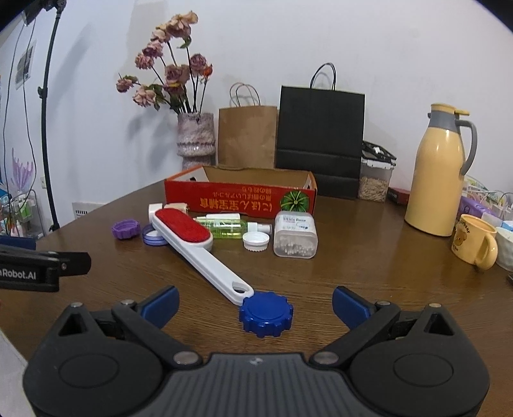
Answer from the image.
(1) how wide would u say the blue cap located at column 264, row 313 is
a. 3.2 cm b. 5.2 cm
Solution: b. 5.2 cm
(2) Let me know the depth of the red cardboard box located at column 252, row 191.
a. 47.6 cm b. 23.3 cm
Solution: a. 47.6 cm
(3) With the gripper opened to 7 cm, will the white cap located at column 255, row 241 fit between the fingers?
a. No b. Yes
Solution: b. Yes
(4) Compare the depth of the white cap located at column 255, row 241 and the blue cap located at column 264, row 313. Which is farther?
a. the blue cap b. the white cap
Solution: b. the white cap
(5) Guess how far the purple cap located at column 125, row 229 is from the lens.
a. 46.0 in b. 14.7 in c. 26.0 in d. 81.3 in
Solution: b. 14.7 in
